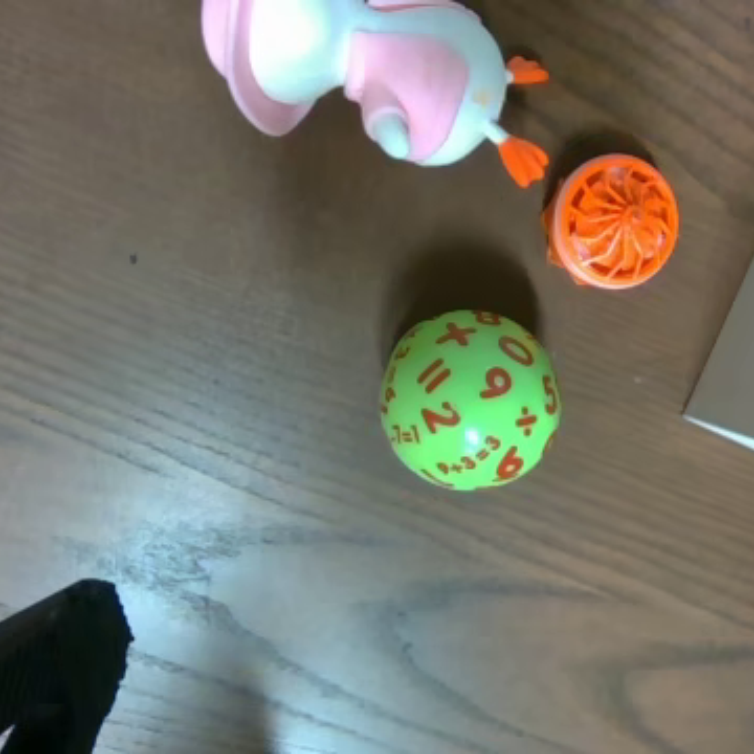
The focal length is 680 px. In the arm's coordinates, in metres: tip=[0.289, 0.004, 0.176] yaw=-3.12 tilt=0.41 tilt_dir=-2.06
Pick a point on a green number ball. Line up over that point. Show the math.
Green number ball: pixel (470, 405)
Where the gripper would land: (337, 414)
Gap right in the picture ~ 0.038 m
Gap up in the picture ~ 0.012 m
Picture right, in the arm's axes = (cos(yaw), sin(yaw)) = (cos(-3.12), sin(-3.12)) = (-1.000, -0.022)
Picture up, in the arm's axes = (-sin(yaw), cos(yaw)) = (0.022, -1.000)
Move = gap right * picture right + gap up * picture up = 0.038 * (-1.000, -0.022) + 0.012 * (0.022, -1.000) = (-0.038, -0.013) m
Target = tip + move = (0.289, 0.004) + (-0.038, -0.013) = (0.251, -0.009) m
Distance to move = sqrt((-0.038)**2 + (-0.013)**2) = 0.040 m
Lined up before the move (within 0.02 m)? 0.040 >= 0.02, so no
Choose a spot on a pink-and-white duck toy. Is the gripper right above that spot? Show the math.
Pink-and-white duck toy: pixel (405, 51)
Where the gripper would land: (337, 414)
Gap right in the picture ~ 0.019 m
Gap up in the picture ~ 0.126 m
Picture right, in the arm's axes = (cos(yaw), sin(yaw)) = (cos(-3.12), sin(-3.12)) = (-1.000, -0.022)
Picture up, in the arm's axes = (-sin(yaw), cos(yaw)) = (0.022, -1.000)
Move = gap right * picture right + gap up * picture up = 0.019 * (-1.000, -0.022) + 0.126 * (0.022, -1.000) = (-0.016, -0.126) m
Target = tip + move = (0.289, 0.004) + (-0.016, -0.126) = (0.273, -0.122) m
Distance to move = sqrt((-0.016)**2 + (-0.126)**2) = 0.127 m
Lined up (within 0.02 m)? 0.127 >= 0.02, so no
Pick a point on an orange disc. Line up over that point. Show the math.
Orange disc: pixel (610, 216)
Where the gripper would land: (337, 414)
Gap right in the picture ~ 0.103 m
Gap up in the picture ~ 0.079 m
Picture right, in the arm's axes = (cos(yaw), sin(yaw)) = (cos(-3.12), sin(-3.12)) = (-1.000, -0.022)
Picture up, in the arm's axes = (-sin(yaw), cos(yaw)) = (0.022, -1.000)
Move = gap right * picture right + gap up * picture up = 0.103 * (-1.000, -0.022) + 0.079 * (0.022, -1.000) = (-0.101, -0.081) m
Target = tip + move = (0.289, 0.004) + (-0.101, -0.081) = (0.188, -0.077) m
Distance to move = sqrt((-0.101)**2 + (-0.081)**2) = 0.129 m
Lined up before the move (within 0.02 m)? 0.129 >= 0.02, so no
